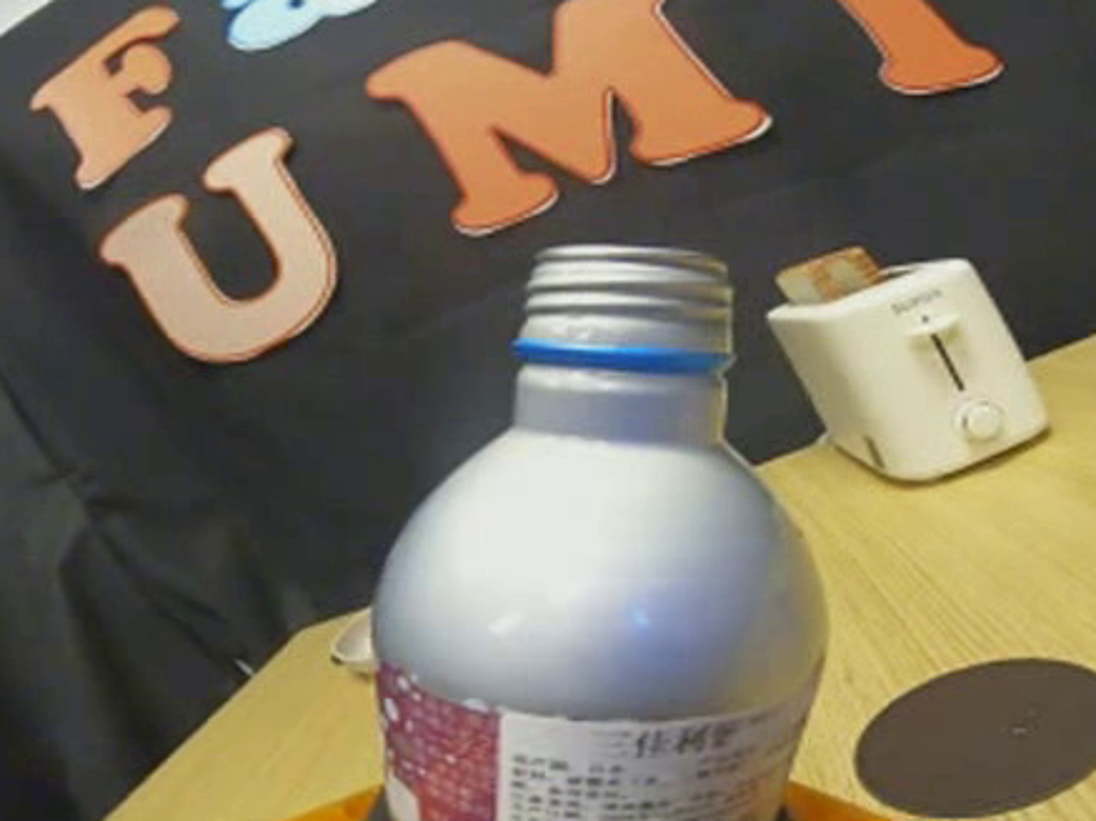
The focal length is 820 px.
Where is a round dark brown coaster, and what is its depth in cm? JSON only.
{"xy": [989, 737], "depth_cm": 26.7}
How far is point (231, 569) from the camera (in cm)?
109.7
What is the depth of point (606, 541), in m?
0.100
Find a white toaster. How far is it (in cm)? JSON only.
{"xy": [912, 369], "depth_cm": 51.3}
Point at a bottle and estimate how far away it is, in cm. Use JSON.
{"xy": [599, 611], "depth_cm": 9.7}
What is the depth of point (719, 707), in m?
0.098
